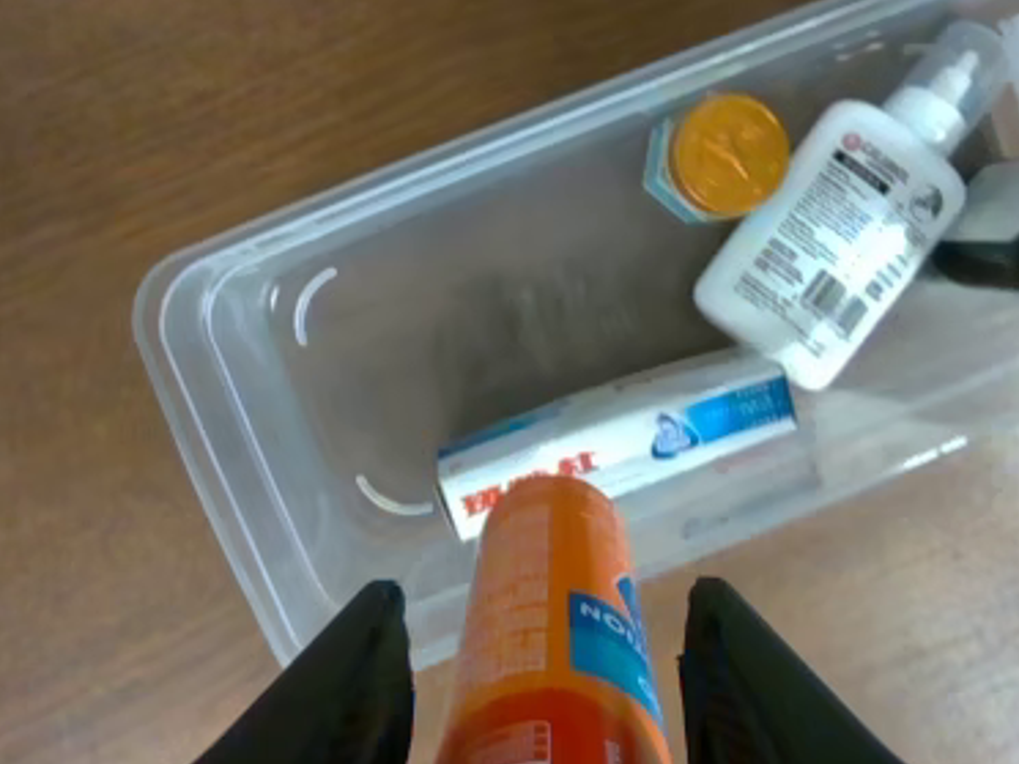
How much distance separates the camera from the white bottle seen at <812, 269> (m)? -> ~0.316 meters
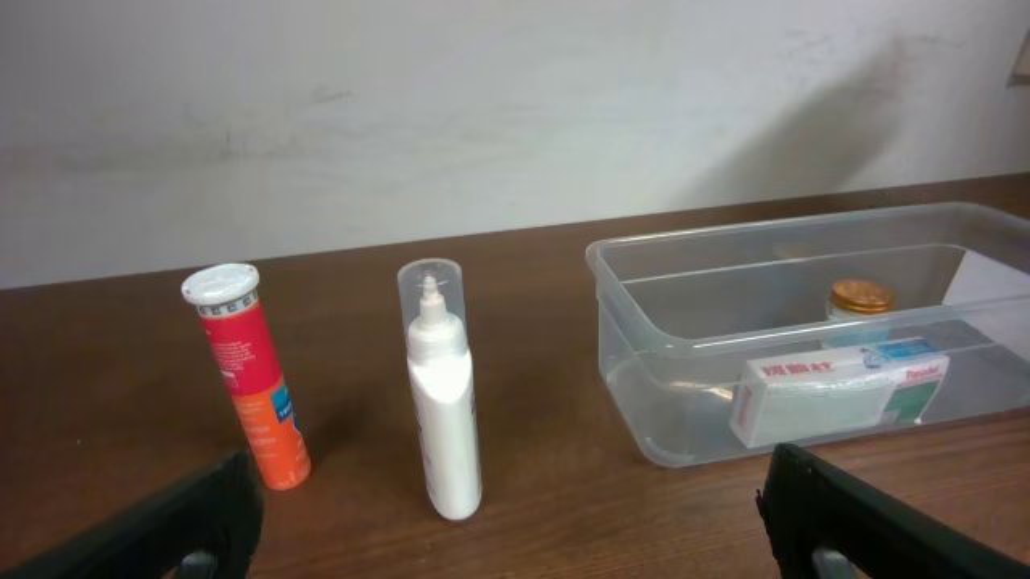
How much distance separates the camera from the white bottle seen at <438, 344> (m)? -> ~0.239 meters
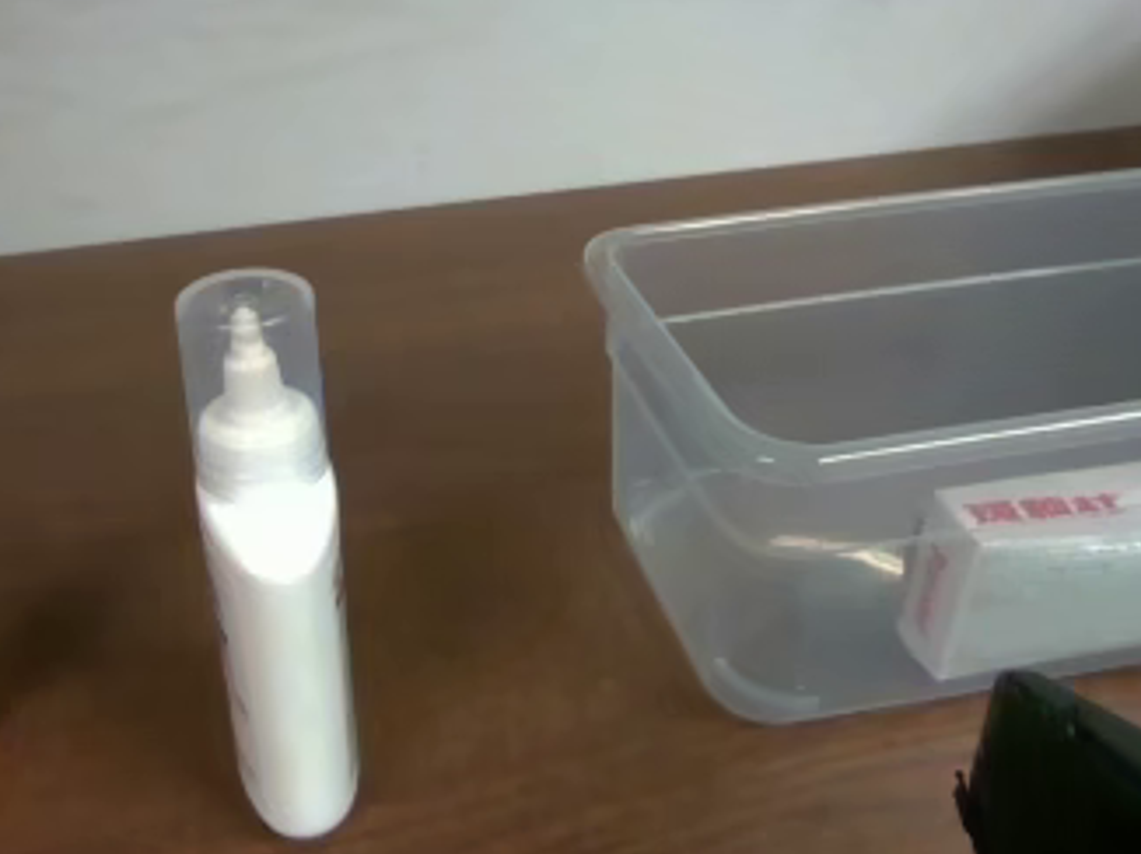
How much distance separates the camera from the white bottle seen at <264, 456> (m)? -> ~0.239 meters
